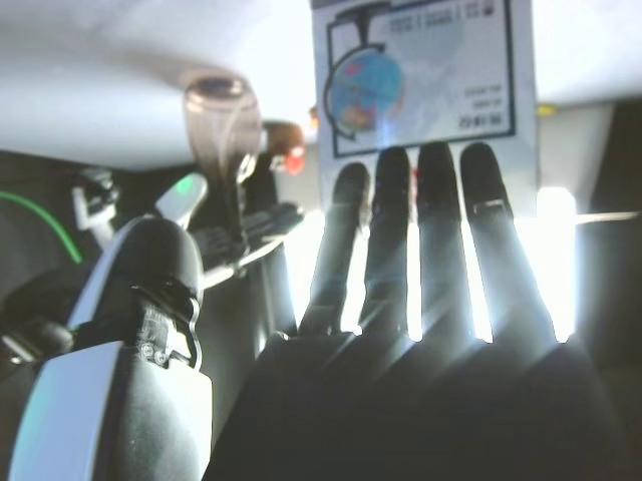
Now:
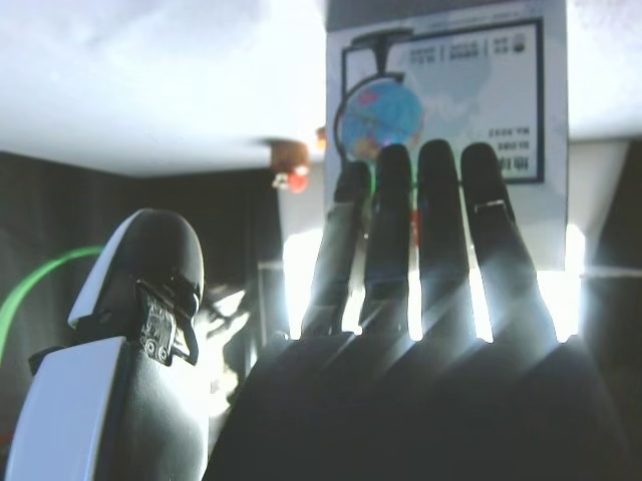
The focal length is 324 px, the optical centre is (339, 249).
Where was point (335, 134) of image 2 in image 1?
[325, 105]
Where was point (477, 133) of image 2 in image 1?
[454, 94]
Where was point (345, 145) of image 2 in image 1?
[335, 115]
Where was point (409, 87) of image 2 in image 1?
[391, 56]
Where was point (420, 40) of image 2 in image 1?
[398, 11]
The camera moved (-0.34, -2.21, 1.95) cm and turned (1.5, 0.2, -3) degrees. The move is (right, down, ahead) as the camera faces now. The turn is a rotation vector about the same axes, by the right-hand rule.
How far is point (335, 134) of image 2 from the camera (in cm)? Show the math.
Same point in image 1: (325, 105)
Lens distortion: small
Corrected for the turn = (325, 105) rotated by (-1.5, -0.2, 3) degrees = (331, 114)
Shift in y = 114 − 134 = -20 px
Pixels from centre = 114 − 249 = -135 px
Depth = (focal length × move down − pixels from centre × move ahead) ÷ shift = (324 × (-2.21) − (-135) × 1.95) ÷ (-20) = (-716.04 − (-263.25)) ÷ (-20) = -452.79 ÷ (-20) = 22.6 cm
